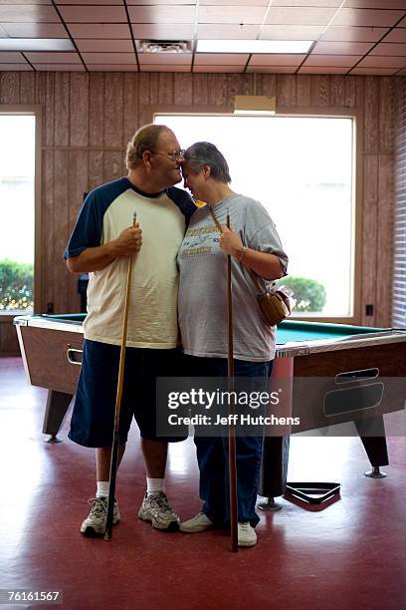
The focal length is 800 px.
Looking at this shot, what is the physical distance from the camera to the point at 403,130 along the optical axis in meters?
7.98

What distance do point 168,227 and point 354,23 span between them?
4169 mm

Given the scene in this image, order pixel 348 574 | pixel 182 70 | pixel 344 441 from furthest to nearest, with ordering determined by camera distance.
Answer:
pixel 182 70 → pixel 344 441 → pixel 348 574

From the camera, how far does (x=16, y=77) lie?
27.0ft

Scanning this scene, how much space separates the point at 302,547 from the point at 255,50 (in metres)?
5.48

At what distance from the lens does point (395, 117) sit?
27.1 feet

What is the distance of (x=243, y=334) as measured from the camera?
280cm

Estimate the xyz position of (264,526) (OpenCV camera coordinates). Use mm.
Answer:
(233, 844, 3062)

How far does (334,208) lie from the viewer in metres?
8.54

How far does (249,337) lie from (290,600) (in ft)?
2.87

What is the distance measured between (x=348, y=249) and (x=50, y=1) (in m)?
4.08

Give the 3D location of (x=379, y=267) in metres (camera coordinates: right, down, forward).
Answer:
(1.84, -0.39, 8.38)

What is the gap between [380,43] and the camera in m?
6.99

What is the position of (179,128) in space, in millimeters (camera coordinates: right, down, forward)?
(-245, -1847, 8398)

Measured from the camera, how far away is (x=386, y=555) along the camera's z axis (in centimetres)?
278

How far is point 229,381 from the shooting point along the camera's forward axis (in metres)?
2.74

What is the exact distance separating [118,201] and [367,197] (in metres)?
5.86

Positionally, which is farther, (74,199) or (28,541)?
(74,199)

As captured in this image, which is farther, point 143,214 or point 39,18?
point 39,18

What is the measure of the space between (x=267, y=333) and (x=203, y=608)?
3.18 ft

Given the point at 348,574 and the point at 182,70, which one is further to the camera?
the point at 182,70

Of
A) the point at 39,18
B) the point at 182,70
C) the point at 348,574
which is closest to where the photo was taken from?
the point at 348,574

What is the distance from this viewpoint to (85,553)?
2742 millimetres
